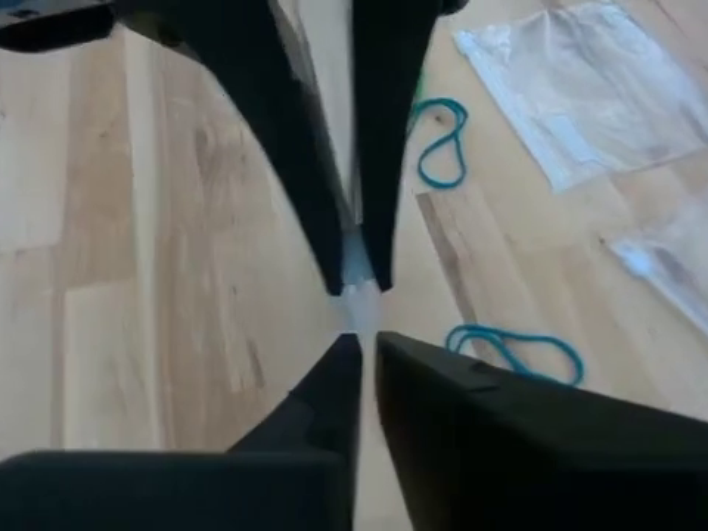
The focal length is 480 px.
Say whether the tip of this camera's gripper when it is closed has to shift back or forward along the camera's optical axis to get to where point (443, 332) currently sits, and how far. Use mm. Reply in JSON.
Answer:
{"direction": "forward", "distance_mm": 163}

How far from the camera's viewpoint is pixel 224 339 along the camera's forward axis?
0.263m

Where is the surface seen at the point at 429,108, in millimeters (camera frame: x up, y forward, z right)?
(114, 351, 54)

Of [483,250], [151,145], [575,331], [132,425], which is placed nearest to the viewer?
[132,425]

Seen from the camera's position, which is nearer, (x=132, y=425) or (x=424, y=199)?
(x=132, y=425)

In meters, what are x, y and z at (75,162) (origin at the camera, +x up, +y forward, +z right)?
(0.070, 0.313, -0.190)

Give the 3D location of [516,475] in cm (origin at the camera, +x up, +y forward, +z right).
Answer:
(-1.6, 3.7, 1.2)

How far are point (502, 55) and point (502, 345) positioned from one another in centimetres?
23.8

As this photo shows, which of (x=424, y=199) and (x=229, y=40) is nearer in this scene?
(x=229, y=40)

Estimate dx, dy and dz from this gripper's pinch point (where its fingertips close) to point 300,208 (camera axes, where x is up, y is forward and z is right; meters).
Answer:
(0.032, 0.000, -0.015)

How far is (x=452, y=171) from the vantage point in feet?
1.067

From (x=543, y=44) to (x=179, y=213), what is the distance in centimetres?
31.0

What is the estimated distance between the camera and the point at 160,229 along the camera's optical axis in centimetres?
29.3

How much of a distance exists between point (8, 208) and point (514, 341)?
12.76 inches

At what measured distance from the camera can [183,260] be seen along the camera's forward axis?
0.931 feet

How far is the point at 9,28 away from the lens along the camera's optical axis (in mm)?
112

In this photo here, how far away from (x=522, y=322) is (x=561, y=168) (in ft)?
0.389

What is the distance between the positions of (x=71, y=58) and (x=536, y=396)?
422 millimetres

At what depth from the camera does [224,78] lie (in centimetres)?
9.6

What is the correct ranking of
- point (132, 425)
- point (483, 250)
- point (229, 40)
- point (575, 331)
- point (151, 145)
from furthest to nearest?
point (151, 145), point (483, 250), point (575, 331), point (132, 425), point (229, 40)

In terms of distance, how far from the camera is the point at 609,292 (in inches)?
11.42

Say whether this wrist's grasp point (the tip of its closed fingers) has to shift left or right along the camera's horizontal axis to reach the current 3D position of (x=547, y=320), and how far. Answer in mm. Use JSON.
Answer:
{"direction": "right", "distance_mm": 107}

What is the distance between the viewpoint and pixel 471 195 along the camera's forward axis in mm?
317

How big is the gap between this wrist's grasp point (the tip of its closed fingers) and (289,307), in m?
0.169

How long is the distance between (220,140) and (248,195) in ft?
0.171

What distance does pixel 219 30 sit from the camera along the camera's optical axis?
0.293 ft

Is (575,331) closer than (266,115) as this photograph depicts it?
No
